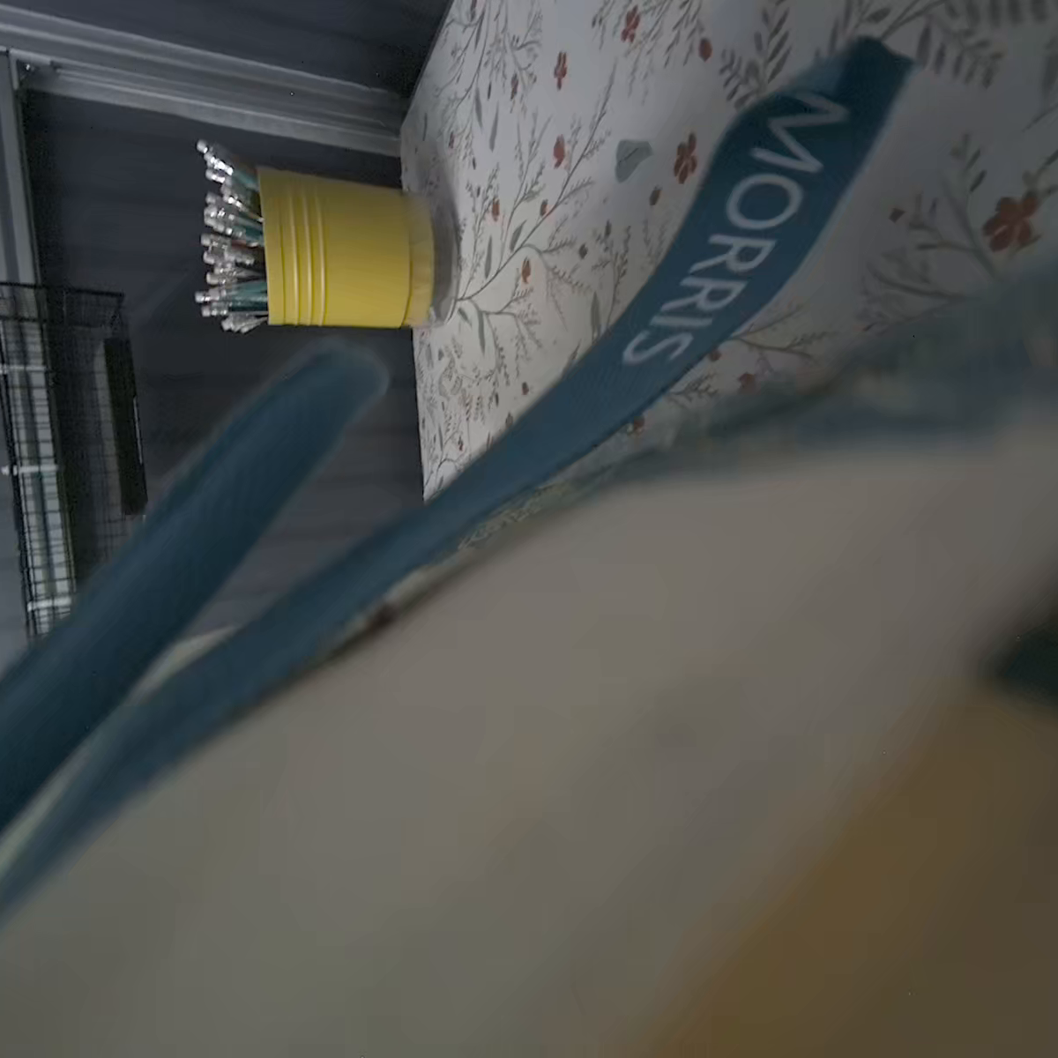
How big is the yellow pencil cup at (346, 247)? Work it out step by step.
True size ~ 13.0 cm
Edges: (265, 245), (435, 251)
Size in pixels = sqrt((435 - 265)**2 + (251 - 245)**2) = 170 px
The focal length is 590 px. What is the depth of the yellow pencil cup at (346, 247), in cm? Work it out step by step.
Distance = focal length * true size / size in pixels = 590 * 13.0 / 170 = 45.1 cm
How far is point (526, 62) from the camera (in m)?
0.38
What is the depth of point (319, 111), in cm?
65.6
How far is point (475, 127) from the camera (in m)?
0.46
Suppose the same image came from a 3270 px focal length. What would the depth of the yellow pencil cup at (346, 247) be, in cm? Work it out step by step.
Distance = focal length * true size / size in pixels = 3270 * 13.0 / 170 = 250.1 cm
